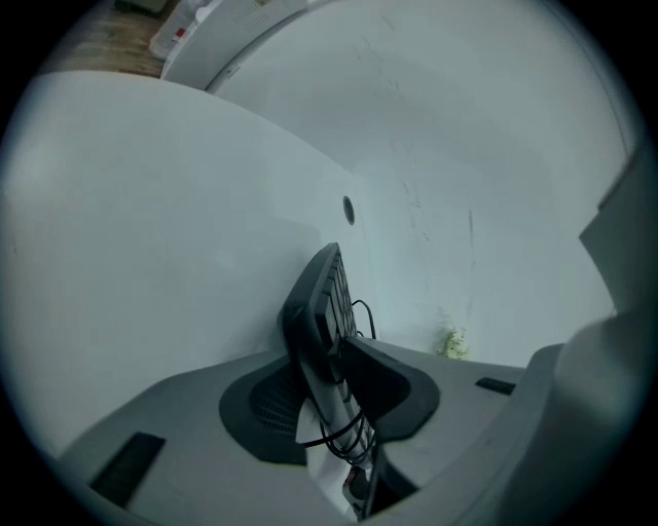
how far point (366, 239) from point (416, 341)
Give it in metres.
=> About 0.426 m, straight-line.
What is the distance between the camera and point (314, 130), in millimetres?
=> The camera is 401 mm from point (314, 130).
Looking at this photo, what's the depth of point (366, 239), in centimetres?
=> 45.9 cm or so.
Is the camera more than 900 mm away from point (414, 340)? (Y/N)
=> N.
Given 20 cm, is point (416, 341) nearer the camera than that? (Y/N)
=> N.
